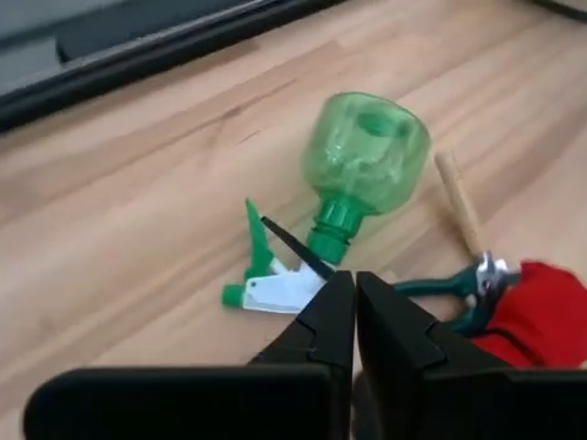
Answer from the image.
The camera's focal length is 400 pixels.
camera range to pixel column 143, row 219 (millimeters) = 296
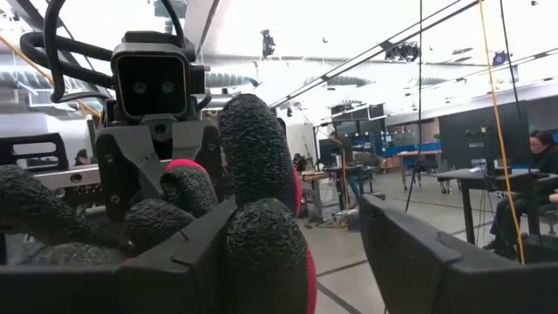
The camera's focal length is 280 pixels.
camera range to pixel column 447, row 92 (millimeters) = 5266
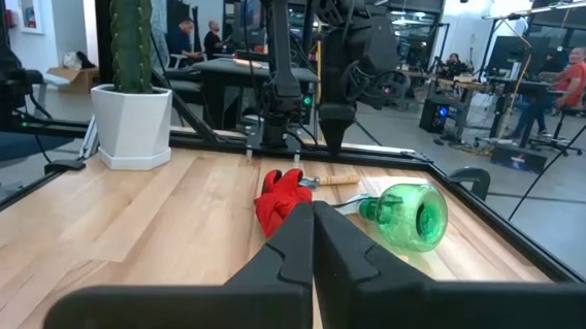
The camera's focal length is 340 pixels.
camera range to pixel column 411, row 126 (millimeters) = 5662
